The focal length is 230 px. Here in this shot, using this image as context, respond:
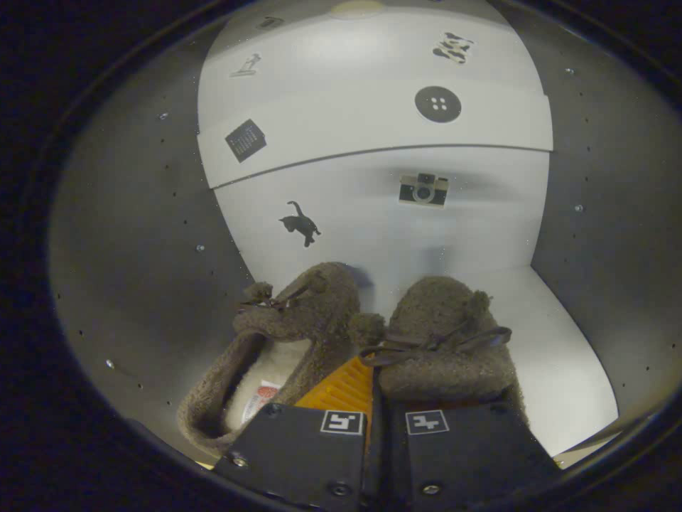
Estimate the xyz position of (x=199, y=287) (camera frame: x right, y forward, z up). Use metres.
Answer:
(-0.147, 0.197, -0.035)

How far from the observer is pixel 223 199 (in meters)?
0.235

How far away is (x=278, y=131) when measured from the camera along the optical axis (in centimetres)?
18.6

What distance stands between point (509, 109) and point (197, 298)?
0.371 m

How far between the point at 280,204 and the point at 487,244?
231 mm

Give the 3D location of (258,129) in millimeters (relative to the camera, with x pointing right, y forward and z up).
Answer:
(-91, 186, 145)

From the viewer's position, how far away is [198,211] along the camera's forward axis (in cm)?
20.6

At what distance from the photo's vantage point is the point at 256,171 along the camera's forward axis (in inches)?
8.37

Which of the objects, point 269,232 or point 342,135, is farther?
point 269,232

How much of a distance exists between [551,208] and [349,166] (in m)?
0.218

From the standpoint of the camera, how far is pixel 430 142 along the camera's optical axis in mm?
170

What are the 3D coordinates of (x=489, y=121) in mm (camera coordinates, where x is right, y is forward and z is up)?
(128, 142, 147)

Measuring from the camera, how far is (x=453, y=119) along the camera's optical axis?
151 mm

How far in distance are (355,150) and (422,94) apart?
89 millimetres

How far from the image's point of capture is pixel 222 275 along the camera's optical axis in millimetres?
234

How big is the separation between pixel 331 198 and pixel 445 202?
112 millimetres

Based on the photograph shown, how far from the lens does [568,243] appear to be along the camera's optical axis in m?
0.137

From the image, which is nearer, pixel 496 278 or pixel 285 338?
pixel 285 338

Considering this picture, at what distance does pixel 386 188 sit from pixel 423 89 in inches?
4.72

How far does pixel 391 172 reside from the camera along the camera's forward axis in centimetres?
19.4

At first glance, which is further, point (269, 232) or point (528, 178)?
point (269, 232)
